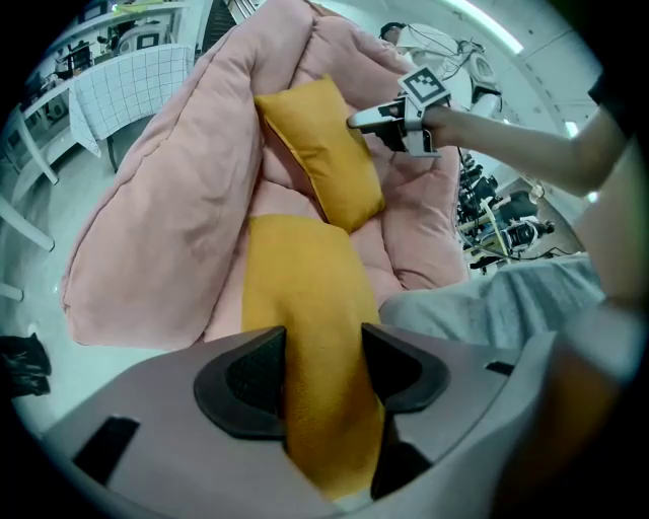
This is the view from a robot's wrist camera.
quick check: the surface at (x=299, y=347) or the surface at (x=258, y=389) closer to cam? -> surface at (x=258, y=389)
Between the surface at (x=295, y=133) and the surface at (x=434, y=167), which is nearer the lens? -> surface at (x=295, y=133)
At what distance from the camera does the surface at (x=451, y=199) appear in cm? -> 30.2
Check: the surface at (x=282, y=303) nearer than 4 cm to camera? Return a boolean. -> false
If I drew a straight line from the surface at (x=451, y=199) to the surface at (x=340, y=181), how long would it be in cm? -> 28.9
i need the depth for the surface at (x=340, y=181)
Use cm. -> 26.8
